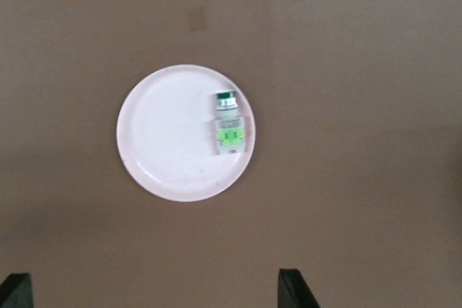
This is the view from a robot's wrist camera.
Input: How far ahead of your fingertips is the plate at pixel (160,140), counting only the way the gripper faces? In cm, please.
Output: 40.9cm
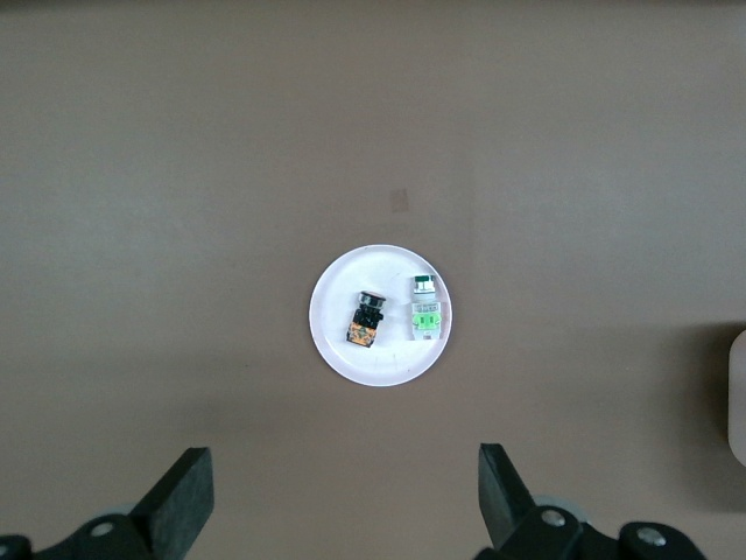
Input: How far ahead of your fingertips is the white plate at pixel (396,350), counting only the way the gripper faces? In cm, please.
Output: 43.5cm
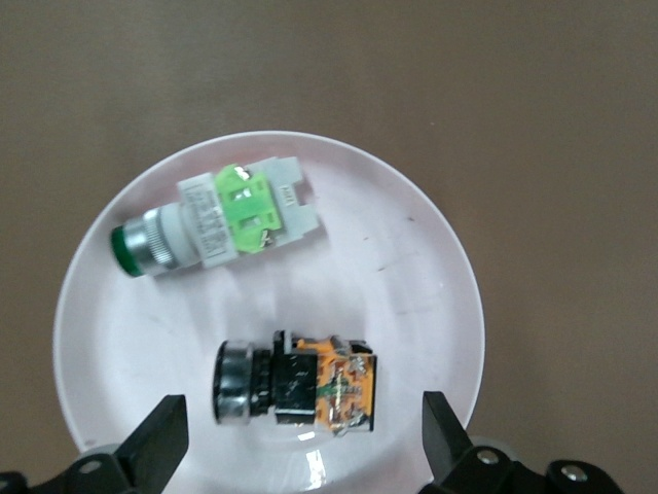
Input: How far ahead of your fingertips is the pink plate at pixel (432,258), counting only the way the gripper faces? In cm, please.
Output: 2.9cm
